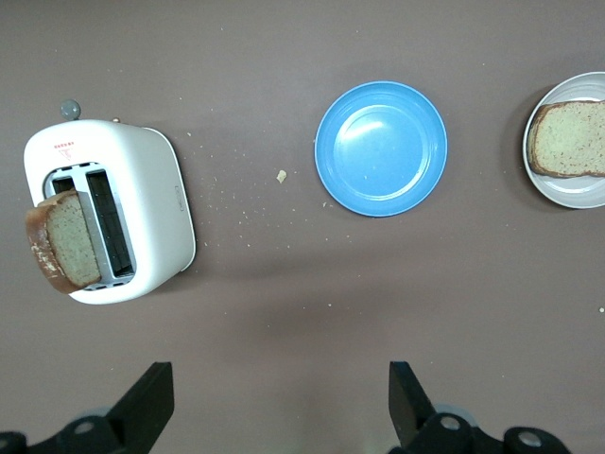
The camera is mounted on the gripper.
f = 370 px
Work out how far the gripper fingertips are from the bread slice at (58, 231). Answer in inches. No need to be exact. 13 in
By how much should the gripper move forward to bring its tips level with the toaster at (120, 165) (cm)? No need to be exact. 27 cm
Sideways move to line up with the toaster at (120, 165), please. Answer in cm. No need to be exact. left 20 cm
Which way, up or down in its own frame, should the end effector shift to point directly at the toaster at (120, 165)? up
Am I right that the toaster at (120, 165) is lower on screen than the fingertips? no
